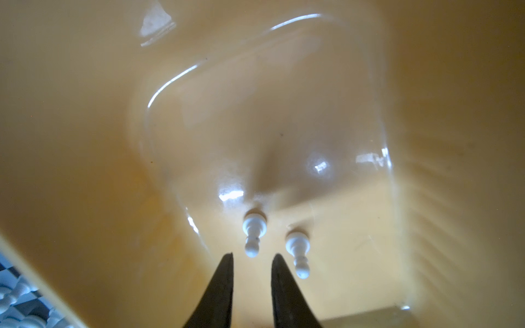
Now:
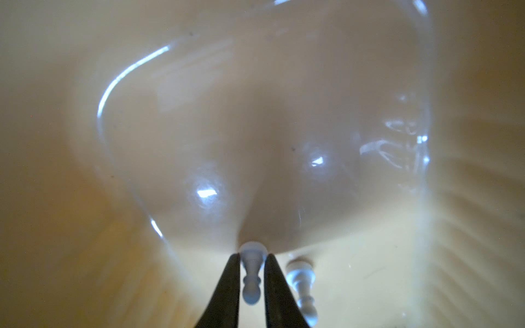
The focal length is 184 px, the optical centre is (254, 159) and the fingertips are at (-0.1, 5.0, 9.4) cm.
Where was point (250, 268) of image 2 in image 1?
[253, 231]
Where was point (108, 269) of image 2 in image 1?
[143, 234]
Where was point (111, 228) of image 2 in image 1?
[150, 200]
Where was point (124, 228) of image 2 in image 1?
[158, 201]
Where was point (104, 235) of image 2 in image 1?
[145, 203]
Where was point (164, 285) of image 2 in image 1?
[186, 250]
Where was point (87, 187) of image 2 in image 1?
[136, 168]
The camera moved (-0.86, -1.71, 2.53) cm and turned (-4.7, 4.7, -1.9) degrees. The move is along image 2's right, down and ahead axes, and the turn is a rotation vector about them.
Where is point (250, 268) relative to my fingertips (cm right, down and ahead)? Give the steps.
Same point in image 1: (253, 231)
Lens distortion: small
Corrected for the turn = (253, 231) rotated by (4.7, -4.7, 1.9) degrees = (236, 214)
Parallax in y = 214 − 268 = -54 px
Pixels from centre = 214 − 159 = 55 px
Depth = (focal length × move down − pixels from centre × move ahead) / parallax = (184 × (-1.71) − 55 × 2.53) / (-54) = (-314.64 − 139.15) / (-54) = -453.79 / (-54) = 8.4 cm
Right of the camera ≈ -0.2 cm
Down from the camera ≈ 4.7 cm
From the fingertips = (right, down, depth) − fingertips = (-0.2, 4.7, 8.4) − (-0.1, 5.0, 9.4) = (-0.1, -0.3, -1.0) cm
Between the fingers? yes
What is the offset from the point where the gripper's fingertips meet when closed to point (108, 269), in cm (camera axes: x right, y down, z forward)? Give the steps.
Same point in image 1: (143, 234)
Lens distortion: small
Corrected for the turn = (143, 234) rotated by (4.7, -4.7, 1.9) degrees = (123, 216)
Parallax in y = 216 − 269 = -53 px
Pixels from centre = 216 − 159 = 57 px
Depth = (focal length × move down − pixels from centre × move ahead) / parallax = (184 × (-1.71) − 57 × 2.53) / (-53) = (-314.64 − 144.21) / (-53) = -458.85 / (-53) = 8.7 cm
Right of the camera ≈ -6.8 cm
Down from the camera ≈ 4.9 cm
From the fingertips = (right, down, depth) − fingertips = (-6.8, 4.9, 8.7) − (-0.1, 5.0, 9.4) = (-6.7, -0.1, -0.7) cm
Between the fingers? no
